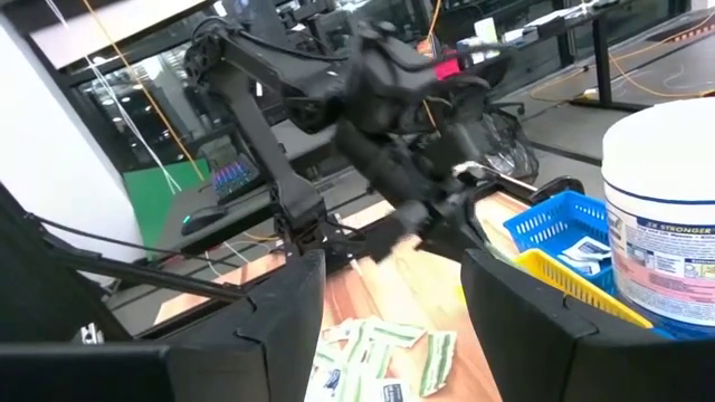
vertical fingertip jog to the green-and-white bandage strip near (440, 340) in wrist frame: 253 mm down
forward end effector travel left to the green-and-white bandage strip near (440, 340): 250 mm
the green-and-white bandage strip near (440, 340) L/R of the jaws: right
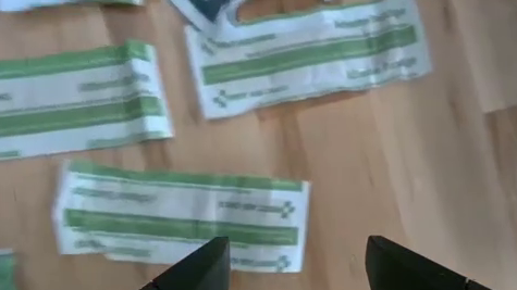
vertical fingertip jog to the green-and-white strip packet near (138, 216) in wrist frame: 2 mm up
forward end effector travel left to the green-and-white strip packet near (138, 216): 18 mm
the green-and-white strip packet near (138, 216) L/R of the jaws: left
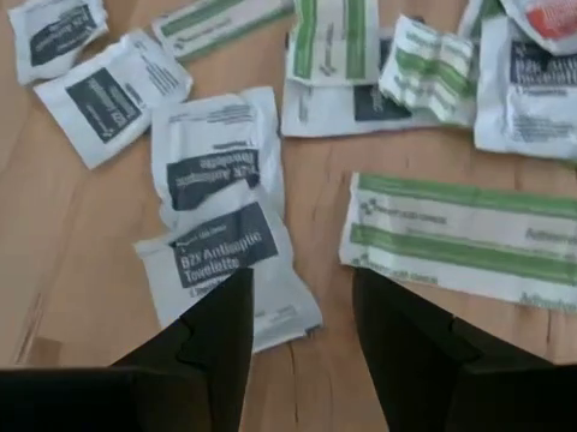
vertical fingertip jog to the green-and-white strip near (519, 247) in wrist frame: 5 mm up
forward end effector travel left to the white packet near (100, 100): 80 mm
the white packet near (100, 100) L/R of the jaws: left
